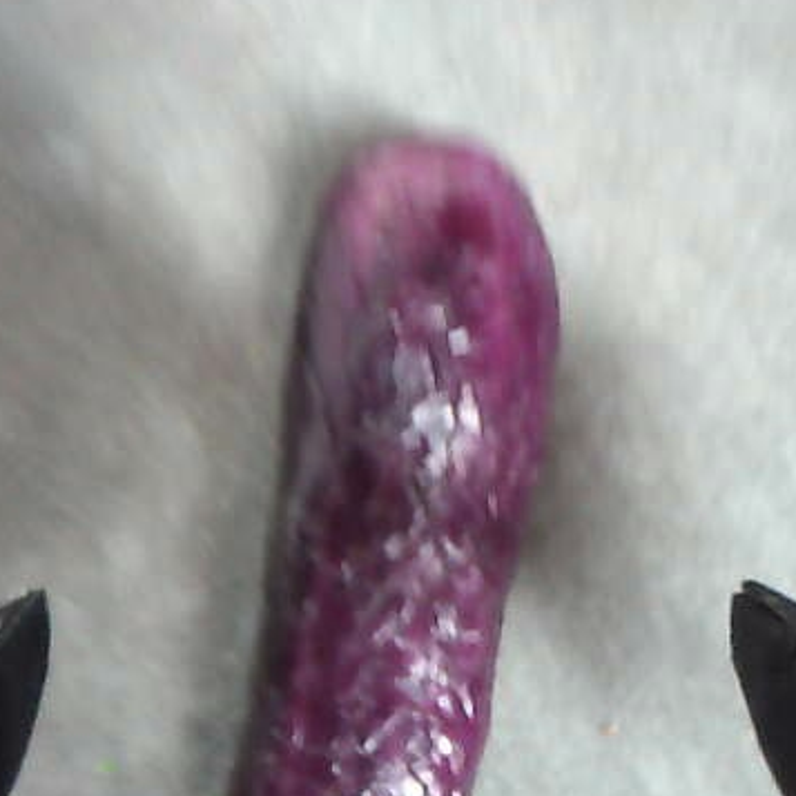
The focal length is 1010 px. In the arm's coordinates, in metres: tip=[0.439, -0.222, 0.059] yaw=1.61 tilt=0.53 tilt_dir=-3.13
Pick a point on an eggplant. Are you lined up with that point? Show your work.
Eggplant: at (411, 596)
Where the gripper would land: (391, 618)
Offset right in the picture: about 0.002 m
Offset up in the picture: about 0.003 m
Picture right, in the arm's axes = (cos(yaw), sin(yaw)) = (cos(1.61), sin(1.61)) = (-0.039, 0.999)
Picture up, in the arm's axes = (-sin(yaw), cos(yaw)) = (-0.999, -0.039)
Move = offset right * picture right + offset up * picture up = 0.002 * (-0.039, 0.999) + 0.003 * (-0.999, -0.039) = (-0.003, 0.002) m
New position = tip + move = (0.439, -0.222) + (-0.003, 0.002) = (0.436, -0.220) m
Length of the move = sqrt((-0.003)^2 + 0.002^2) = 0.004 m
Lined up (within 0.02 m)? 0.004 < 0.02, so yes
